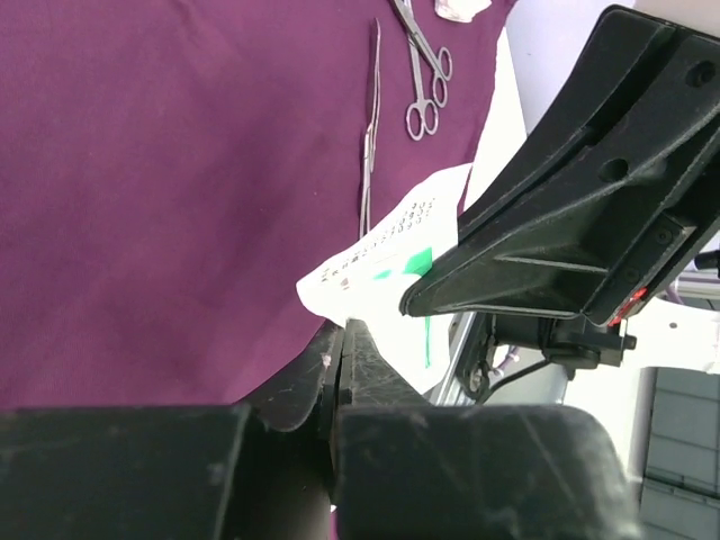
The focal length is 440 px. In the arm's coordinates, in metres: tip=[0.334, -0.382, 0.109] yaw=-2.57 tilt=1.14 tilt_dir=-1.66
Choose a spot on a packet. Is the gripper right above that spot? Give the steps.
Packet: at (383, 253)
Spot straight below the gripper: (193, 301)
Error right in the image ≈ -0.007 m (as if seen from straight overhead; perspective puts the point's pixel right of the landing spot)
Error up in the image ≈ 0.025 m
Image right, in the arm's axes = (cos(yaw), sin(yaw)) = (cos(-2.57), sin(-2.57)) = (-0.841, -0.541)
Image up, in the arm's axes = (-sin(yaw), cos(yaw)) = (0.541, -0.841)
Move = error right * image right + error up * image up = -0.007 * (-0.841, -0.541) + 0.025 * (0.541, -0.841) = (0.019, -0.017) m
Target = tip + move = (0.334, -0.382) + (0.019, -0.017) = (0.353, -0.399) m
Distance to move = sqrt(0.019^2 + (-0.017)^2) = 0.025 m
Lined up (within 0.02 m)? 0.025 >= 0.02, so no
